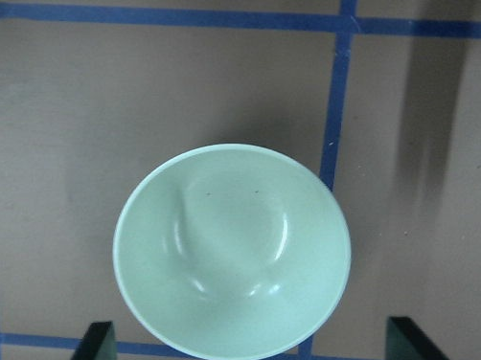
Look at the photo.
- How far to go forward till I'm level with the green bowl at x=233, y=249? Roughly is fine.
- About 15 centimetres.
